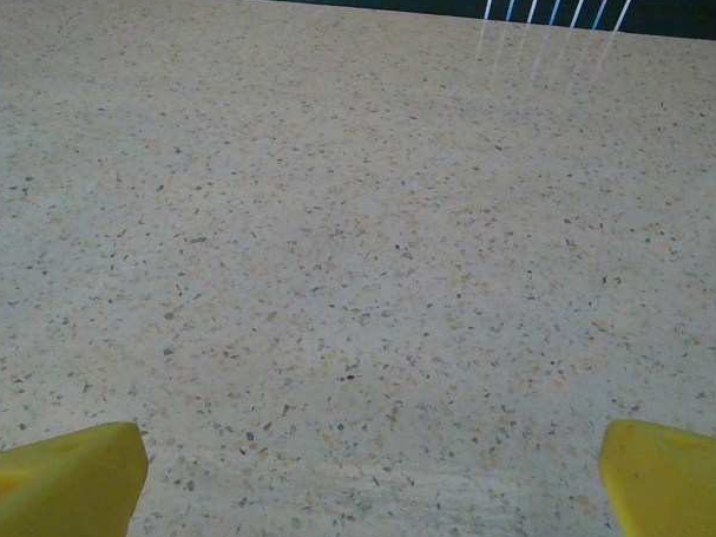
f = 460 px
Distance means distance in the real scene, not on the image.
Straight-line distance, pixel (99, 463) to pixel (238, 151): 21.8cm.
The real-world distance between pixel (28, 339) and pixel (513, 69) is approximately 34.4cm.
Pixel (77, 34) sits 35.4cm from the camera.
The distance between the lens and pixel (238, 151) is 27.0cm.
